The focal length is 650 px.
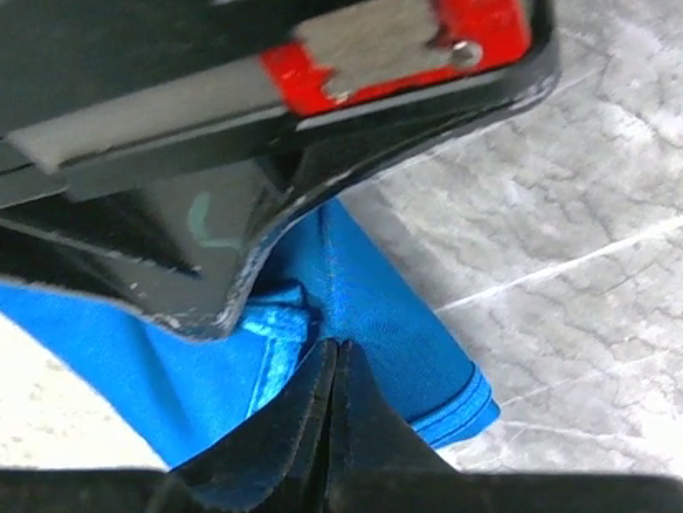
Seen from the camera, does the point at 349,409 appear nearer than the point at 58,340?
Yes

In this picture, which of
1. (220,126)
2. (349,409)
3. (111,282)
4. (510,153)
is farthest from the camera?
(510,153)

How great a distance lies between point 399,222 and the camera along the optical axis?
0.164 metres

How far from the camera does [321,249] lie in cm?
14.9

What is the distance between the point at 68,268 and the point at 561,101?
0.112m

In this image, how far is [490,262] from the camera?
165 millimetres

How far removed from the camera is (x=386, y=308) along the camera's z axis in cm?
15.0

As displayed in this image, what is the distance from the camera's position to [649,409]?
6.98 inches

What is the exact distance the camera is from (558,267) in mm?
164

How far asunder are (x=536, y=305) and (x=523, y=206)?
0.028 meters

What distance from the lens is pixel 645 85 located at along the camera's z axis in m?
0.146

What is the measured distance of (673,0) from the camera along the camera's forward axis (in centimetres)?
14.0

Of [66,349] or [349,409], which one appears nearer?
[349,409]

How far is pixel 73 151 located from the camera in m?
0.066

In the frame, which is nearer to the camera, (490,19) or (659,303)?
(490,19)

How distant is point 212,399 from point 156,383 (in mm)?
16

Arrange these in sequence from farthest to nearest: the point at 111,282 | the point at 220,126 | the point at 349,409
the point at 111,282
the point at 349,409
the point at 220,126

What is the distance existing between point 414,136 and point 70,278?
8.4 cm

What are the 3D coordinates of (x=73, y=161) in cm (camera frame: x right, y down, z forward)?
(-2.7, -1.0, 6.7)

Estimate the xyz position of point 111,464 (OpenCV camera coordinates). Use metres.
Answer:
(-0.071, 0.064, 0.201)

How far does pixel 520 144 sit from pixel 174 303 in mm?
87

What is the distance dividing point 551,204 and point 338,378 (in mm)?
74

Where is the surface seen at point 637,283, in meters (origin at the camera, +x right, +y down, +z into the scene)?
(0.076, 0.007, 0.164)
